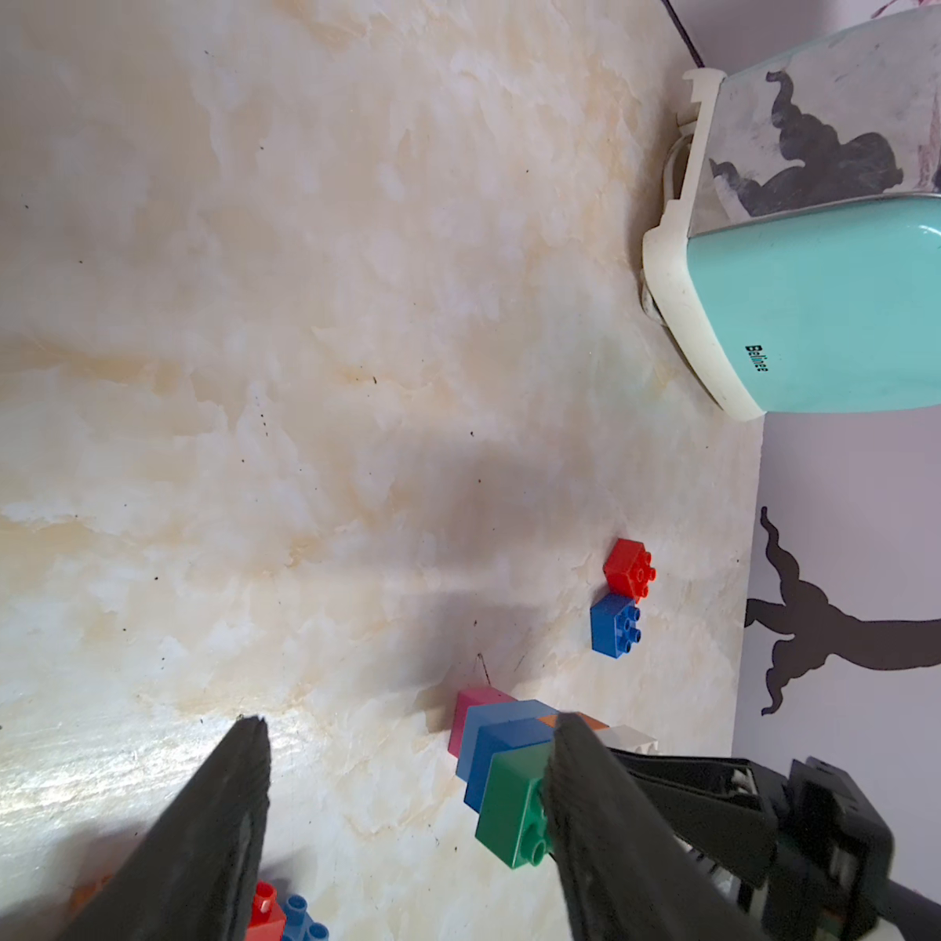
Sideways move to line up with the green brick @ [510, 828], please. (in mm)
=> right by 41 millimeters
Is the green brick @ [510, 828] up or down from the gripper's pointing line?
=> down
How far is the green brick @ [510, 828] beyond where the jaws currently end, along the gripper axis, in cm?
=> 5.7 centimeters
